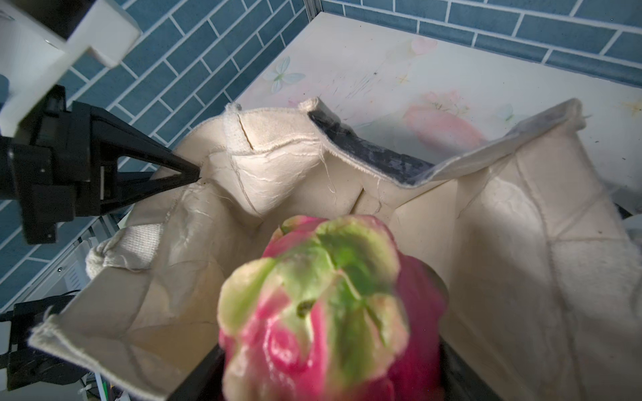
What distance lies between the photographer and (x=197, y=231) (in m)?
0.20

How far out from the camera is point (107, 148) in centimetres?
15.5

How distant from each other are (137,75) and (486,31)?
0.68 metres

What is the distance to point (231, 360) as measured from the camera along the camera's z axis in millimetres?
62

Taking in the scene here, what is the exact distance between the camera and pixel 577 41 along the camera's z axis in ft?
1.17

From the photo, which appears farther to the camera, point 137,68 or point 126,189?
point 137,68

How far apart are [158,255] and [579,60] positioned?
63.8 cm

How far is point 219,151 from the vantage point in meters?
0.20

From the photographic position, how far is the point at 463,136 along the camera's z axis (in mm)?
369

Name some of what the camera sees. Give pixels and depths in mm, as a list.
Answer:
- dragon fruit (330, 312): 58 mm

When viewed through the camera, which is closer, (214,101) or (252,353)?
(252,353)

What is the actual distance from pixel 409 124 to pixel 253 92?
38.4 centimetres

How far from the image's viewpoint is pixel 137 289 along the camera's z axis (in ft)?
0.51

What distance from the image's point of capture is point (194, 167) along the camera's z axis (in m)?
0.21

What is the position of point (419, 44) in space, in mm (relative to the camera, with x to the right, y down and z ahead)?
(194, -324, 473)

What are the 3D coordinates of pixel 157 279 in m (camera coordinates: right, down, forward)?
(-0.125, 0.048, 0.167)

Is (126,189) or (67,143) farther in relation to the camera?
(126,189)

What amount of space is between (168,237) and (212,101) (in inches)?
20.11
